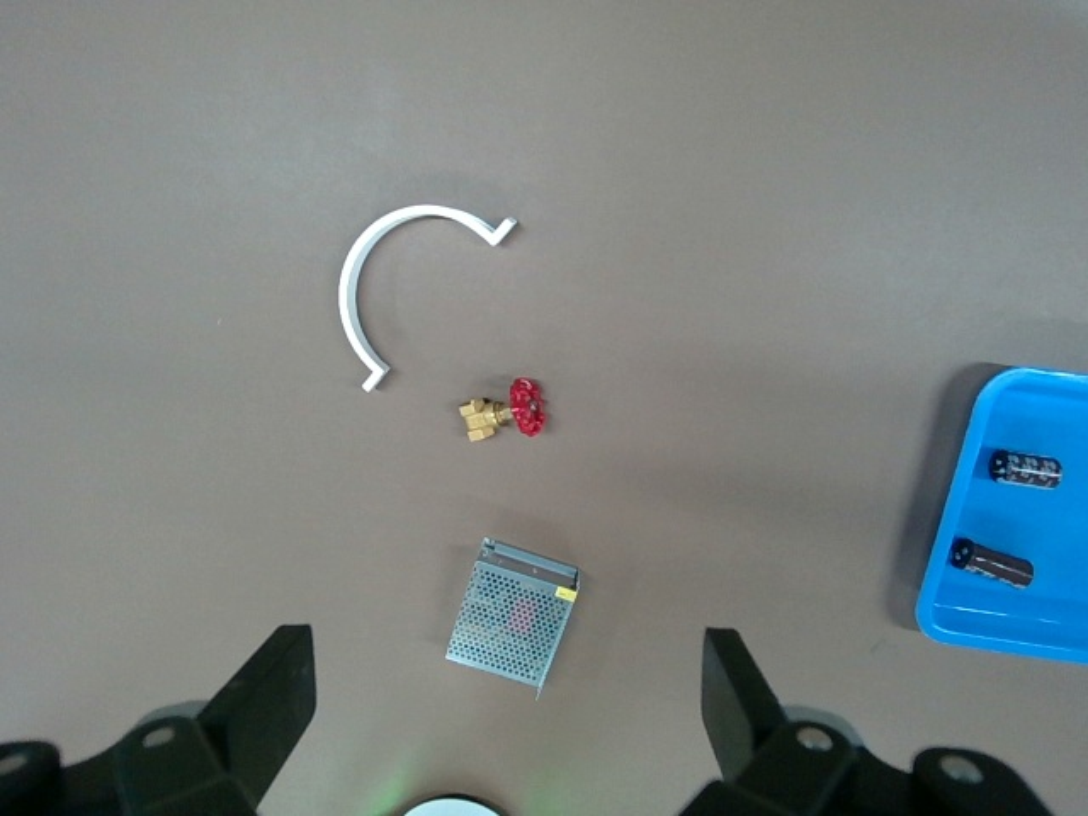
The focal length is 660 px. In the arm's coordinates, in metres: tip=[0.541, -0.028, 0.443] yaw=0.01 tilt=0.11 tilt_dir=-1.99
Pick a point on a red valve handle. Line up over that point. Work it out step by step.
Red valve handle: at (527, 403)
Where the gripper would land: (560, 392)
Gap right in the image: about -0.027 m
Gap up in the image: about -0.004 m
Image right, in the arm's axes = (cos(yaw), sin(yaw)) = (cos(0.01), sin(0.01)) = (1.000, 0.010)
Image up, in the arm's axes = (-sin(yaw), cos(yaw)) = (-0.010, 1.000)
Move = gap right * image right + gap up * image up = -0.027 * (1.000, 0.010) + (-0.004) * (-0.010, 1.000) = (-0.027, -0.004) m
New position = tip + move = (0.541, -0.028) + (-0.027, -0.004) = (0.514, -0.032) m
Distance to move = sqrt((-0.027)^2 + (-0.004)^2) = 0.027 m
Lined up already (within 0.02 m)? 0.027 >= 0.02, so no
